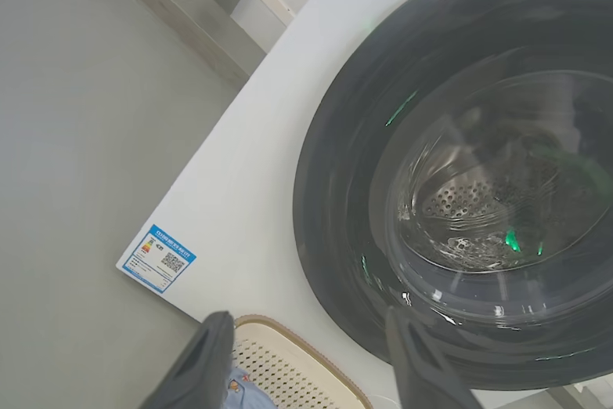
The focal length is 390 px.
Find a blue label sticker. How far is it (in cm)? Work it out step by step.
Position in the image: (159, 261)
Edge pixels: (138, 245), (178, 276)
Size in pixels = sqrt((178 - 138)^2 + (276 - 245)^2) = 51 px
True size ≈ 6.4 cm
Depth = focal length * true size / size in pixels = 390 * 6.4 / 51 = 48.9 cm
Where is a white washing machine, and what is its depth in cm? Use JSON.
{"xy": [503, 155], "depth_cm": 41.3}
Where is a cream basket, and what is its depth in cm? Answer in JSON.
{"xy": [311, 392], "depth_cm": 58.6}
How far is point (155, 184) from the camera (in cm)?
70.3
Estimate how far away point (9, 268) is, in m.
0.466
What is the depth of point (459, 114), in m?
0.370
